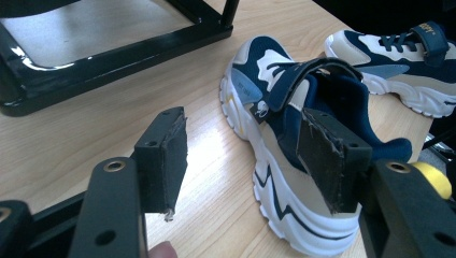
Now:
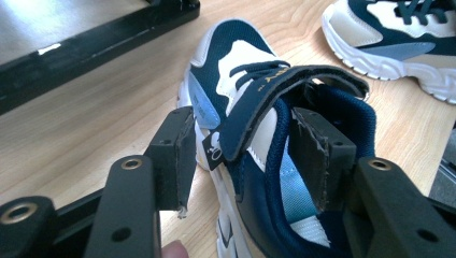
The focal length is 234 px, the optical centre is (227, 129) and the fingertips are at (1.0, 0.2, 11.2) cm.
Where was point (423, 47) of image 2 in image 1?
[400, 68]
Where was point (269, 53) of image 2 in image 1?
[289, 60]
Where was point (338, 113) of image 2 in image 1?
[344, 92]
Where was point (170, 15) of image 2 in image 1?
[210, 32]
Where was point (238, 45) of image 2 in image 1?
[269, 52]
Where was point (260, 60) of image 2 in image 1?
[286, 61]
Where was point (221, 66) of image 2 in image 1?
[259, 63]
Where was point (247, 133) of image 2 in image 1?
[289, 93]
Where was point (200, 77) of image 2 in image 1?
[244, 70]
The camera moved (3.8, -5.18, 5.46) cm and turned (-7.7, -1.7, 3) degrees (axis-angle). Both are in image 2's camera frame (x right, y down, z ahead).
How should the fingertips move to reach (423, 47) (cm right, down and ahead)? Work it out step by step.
Same point in image 1: (400, 68)
Lens distortion: small
Without the rotation = (400, 68) rotated by (7.7, 1.7, -3) degrees = (415, 21)
Disparity in y = 21 - 47 = -26 px
Pixels from centre = 21 - 129 = -108 px
Depth = (focal length * move down - pixels from centre * move ahead) / disparity = (234 * (-5.18) - (-108) * 5.46) / (-26) = (-1212.12 - (-589.68)) / (-26) = -622.44 / (-26) = 23.9 cm
Right of the camera: about 20.2 cm
Down from the camera: about -8.4 cm
Offset = (right, down, depth) - fingertips = (20.2, -8.4, 23.9) - (1.0, 0.2, 11.2) = (19.2, -8.6, 12.7) cm
Between the fingers? no
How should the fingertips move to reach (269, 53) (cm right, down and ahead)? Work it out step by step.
Same point in image 1: (289, 60)
Lens distortion: small
Without the rotation = (289, 60) rotated by (7.7, 1.7, -3) degrees = (295, 20)
Disparity in y = 20 - 53 = -33 px
Pixels from centre = 20 - 129 = -109 px
Depth = (focal length * move down - pixels from centre * move ahead) / disparity = (234 * (-5.18) - (-109) * 5.46) / (-33) = (-1212.12 - (-595.14)) / (-33) = -616.98 / (-33) = 18.7 cm
Right of the camera = (x - centre x) * depth / focal length = (269 - 227) * 18.7 / 234 = 3.4 cm
Down from the camera = (y - centre y) * depth / focal length = (53 - 129) * 18.7 / 234 = -6.1 cm
Offset = (right, down, depth) - fingertips = (3.4, -6.1, 18.7) - (1.0, 0.2, 11.2) = (2.4, -6.3, 7.5) cm
Between the fingers? no
